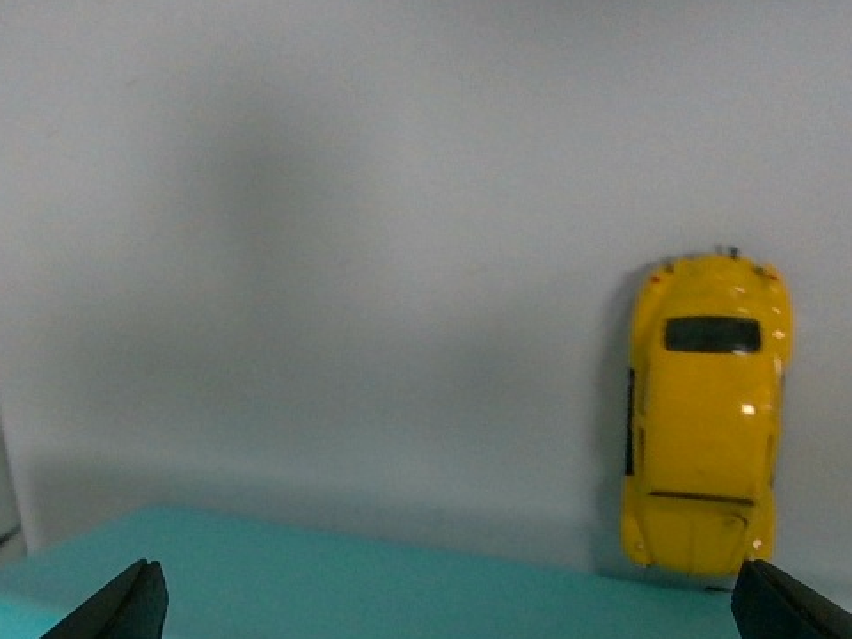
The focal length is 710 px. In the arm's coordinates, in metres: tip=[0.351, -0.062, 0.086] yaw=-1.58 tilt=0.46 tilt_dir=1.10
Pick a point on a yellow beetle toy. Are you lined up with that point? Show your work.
Yellow beetle toy: at (703, 416)
Going straight down, the gripper lands at: (586, 345)
Gap right in the image ≈ 0.038 m
Gap up in the image ≈ -0.008 m
Image right, in the arm's axes = (cos(yaw), sin(yaw)) = (cos(-1.58), sin(-1.58)) = (-0.009, -1.000)
Image up, in the arm's axes = (-sin(yaw), cos(yaw)) = (1.000, -0.009)
Move = gap right × image right + gap up × image up = 0.038 × (-0.009, -1.000) + (-0.008) × (1.000, -0.009) = (-0.008, -0.038) m
Goal = tip + move = (0.351, -0.062) + (-0.008, -0.038) = (0.343, -0.100) m
Distance to move = √((-0.008)² + (-0.038)²) = 0.039 m
Lined up (within 0.02 m)? 0.039 ≥ 0.02, so no
